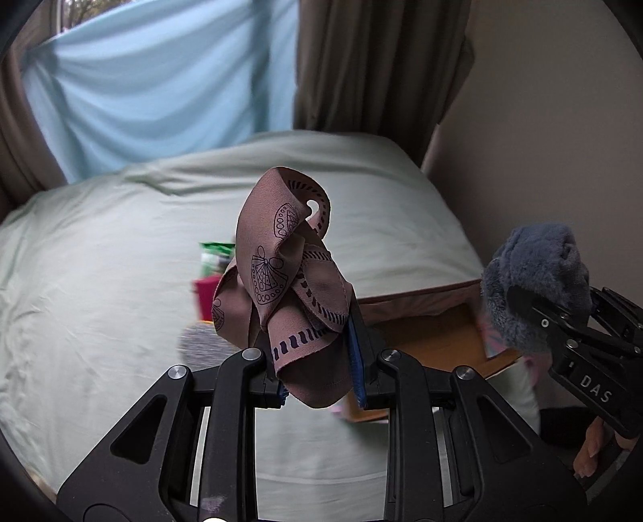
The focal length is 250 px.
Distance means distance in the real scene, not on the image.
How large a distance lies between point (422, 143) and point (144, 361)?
1027mm

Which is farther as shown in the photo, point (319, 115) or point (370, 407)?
point (319, 115)

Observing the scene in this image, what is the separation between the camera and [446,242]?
528mm

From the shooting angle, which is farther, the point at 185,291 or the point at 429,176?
the point at 429,176

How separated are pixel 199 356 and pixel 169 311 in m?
0.131

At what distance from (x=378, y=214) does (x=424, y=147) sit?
462 millimetres

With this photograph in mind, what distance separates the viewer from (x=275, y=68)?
67.5 cm

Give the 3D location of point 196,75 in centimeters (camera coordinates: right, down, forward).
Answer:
(-43.1, -62.4, 60.7)

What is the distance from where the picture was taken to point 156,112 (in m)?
0.649

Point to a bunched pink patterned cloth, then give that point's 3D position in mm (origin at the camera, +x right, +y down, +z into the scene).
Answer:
[281, 281], at (-14, 10, 87)

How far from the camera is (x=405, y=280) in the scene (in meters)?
0.464

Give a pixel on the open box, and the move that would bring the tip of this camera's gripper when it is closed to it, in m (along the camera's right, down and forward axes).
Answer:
(438,337), offset (0.212, 0.116, 0.252)

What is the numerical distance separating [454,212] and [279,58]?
0.815 m

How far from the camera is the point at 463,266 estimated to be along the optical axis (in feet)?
1.601

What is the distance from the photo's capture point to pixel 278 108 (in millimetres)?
793

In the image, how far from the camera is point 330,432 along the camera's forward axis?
0.298 metres

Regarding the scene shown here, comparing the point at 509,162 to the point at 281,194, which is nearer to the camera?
the point at 281,194

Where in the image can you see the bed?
(101,261)

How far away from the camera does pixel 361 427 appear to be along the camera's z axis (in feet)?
0.996

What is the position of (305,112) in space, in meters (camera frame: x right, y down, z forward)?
(-0.045, -0.432, 0.663)
